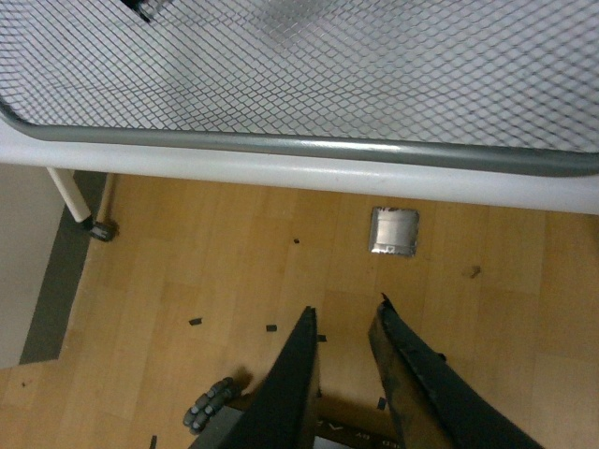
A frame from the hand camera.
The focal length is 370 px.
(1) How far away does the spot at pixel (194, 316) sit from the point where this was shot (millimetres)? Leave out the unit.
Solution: 1049
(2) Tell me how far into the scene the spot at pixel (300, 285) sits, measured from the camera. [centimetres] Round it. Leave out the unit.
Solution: 95
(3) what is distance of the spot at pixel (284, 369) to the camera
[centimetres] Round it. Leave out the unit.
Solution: 7
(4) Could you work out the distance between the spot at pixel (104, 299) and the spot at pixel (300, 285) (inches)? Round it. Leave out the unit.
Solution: 26
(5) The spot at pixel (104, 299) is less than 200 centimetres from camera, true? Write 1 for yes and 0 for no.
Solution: 1
